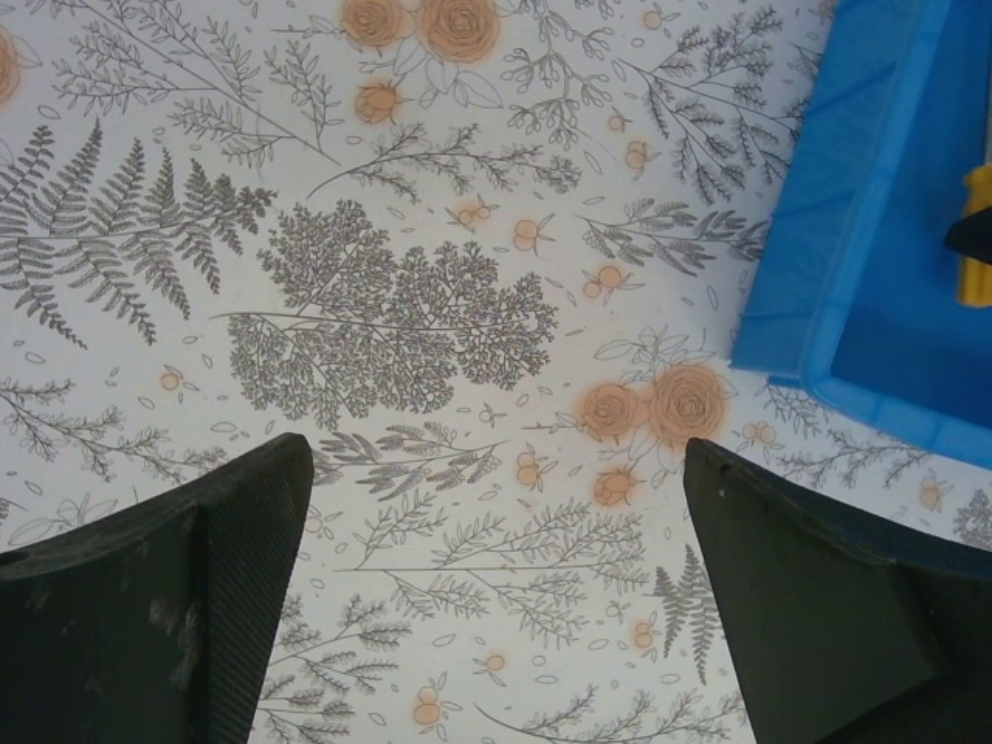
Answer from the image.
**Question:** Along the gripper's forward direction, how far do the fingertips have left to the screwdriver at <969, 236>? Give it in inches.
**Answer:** approx. 6.3 inches

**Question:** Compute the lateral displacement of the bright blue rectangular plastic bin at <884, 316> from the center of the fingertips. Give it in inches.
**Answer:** right: 8.1 inches

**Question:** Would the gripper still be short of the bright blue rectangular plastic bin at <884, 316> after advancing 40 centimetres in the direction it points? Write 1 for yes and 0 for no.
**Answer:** 0

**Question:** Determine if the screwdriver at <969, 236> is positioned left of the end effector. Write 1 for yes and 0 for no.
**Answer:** 0

